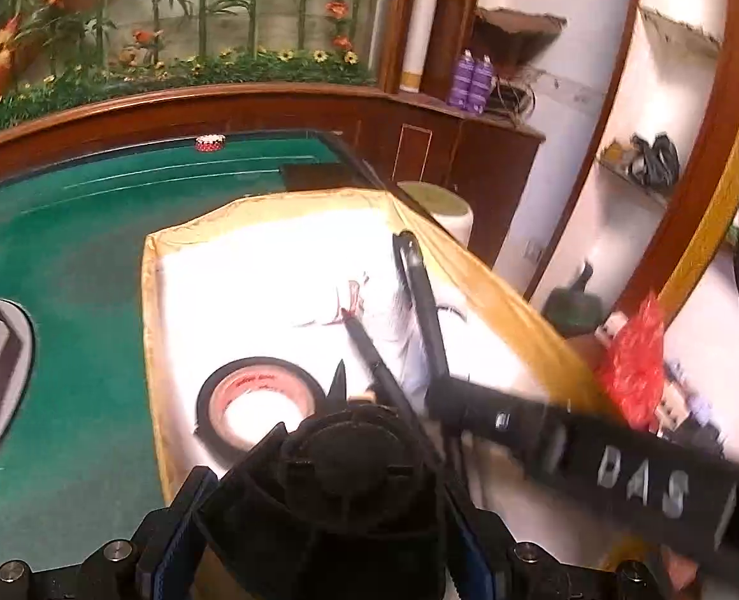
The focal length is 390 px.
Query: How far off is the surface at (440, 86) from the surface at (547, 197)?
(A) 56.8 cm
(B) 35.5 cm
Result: A
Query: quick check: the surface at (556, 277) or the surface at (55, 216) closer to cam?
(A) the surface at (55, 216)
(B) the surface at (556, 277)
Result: A
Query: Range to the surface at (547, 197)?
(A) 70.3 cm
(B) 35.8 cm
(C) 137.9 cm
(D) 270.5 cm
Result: C
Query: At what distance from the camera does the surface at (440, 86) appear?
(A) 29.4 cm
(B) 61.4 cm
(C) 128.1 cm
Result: C
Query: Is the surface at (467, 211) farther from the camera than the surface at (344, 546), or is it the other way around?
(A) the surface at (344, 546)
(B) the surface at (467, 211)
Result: B
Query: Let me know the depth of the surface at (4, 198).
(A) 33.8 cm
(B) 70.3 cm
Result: A
